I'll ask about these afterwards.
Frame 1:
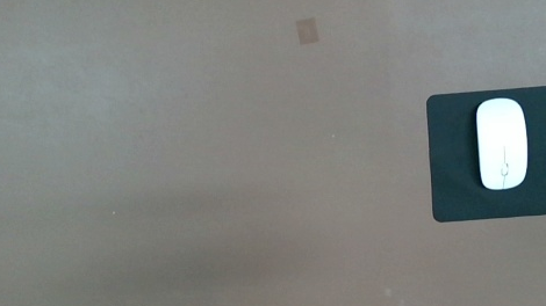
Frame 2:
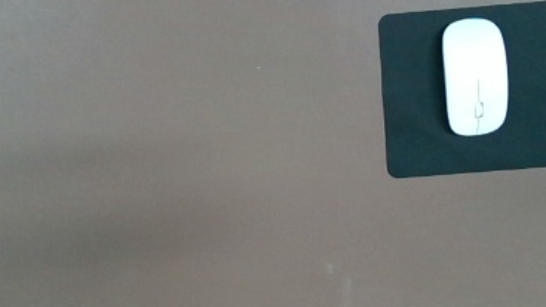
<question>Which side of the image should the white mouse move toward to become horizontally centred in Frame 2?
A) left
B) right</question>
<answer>A</answer>
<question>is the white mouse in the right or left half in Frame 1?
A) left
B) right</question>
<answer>B</answer>
